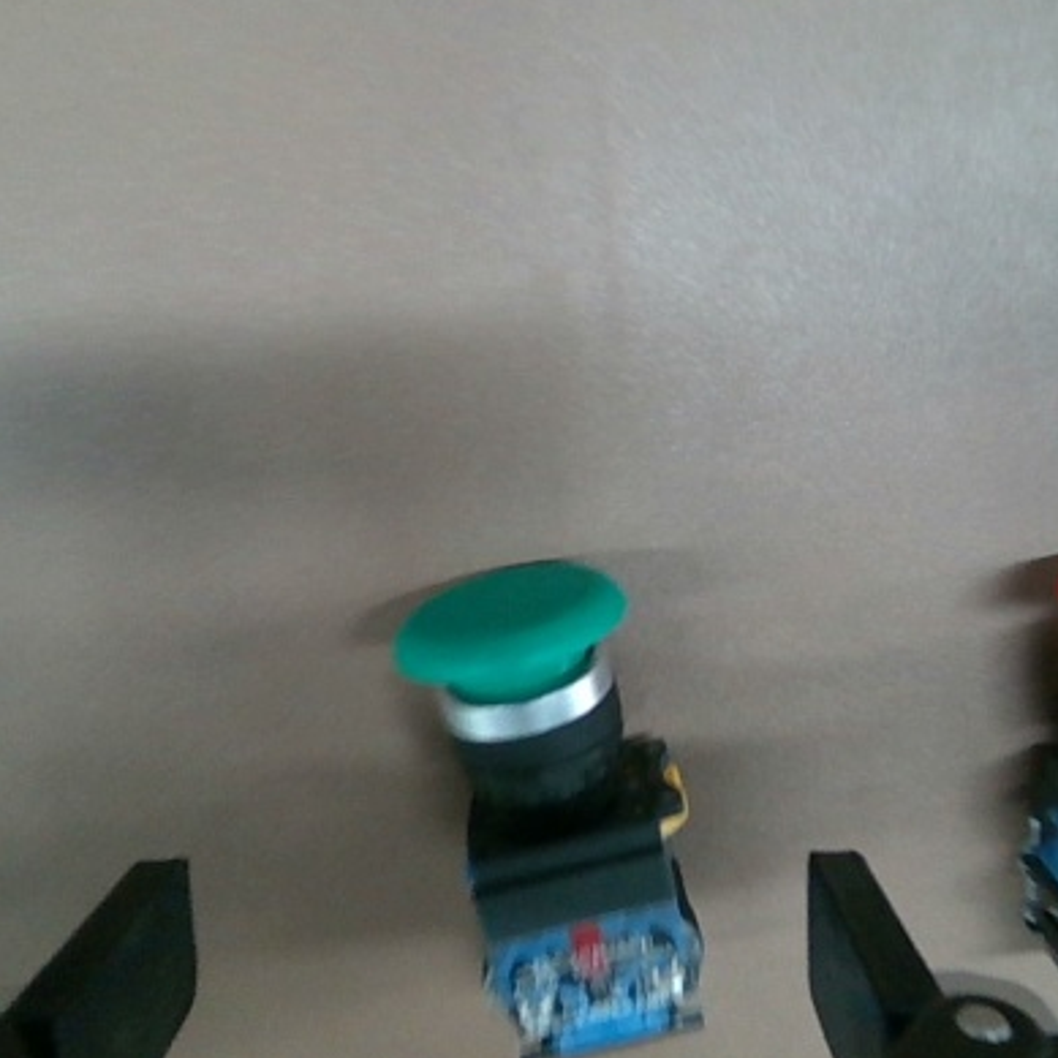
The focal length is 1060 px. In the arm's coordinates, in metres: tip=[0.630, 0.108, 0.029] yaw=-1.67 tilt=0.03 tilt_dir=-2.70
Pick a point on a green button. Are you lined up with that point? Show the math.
Green button: at (539, 828)
Going straight down, the gripper lands at: (501, 853)
Offset right in the picture ≈ 0.007 m
Offset up in the picture ≈ 0.003 m
Picture right, in the arm's axes = (cos(yaw), sin(yaw)) = (cos(-1.67), sin(-1.67)) = (-0.099, -0.995)
Picture up, in the arm's axes = (-sin(yaw), cos(yaw)) = (0.995, -0.099)
Move = offset right · picture right + offset up · picture up = 0.007 · (-0.099, -0.995) + 0.003 · (0.995, -0.099) = (0.002, -0.007) m
Target = tip + move = (0.630, 0.108) + (0.002, -0.007) = (0.632, 0.101) m
Distance to move = √(0.002² + (-0.007)²) = 0.007 m
Lined up (within 0.02 m)? 0.007 < 0.02, so yes
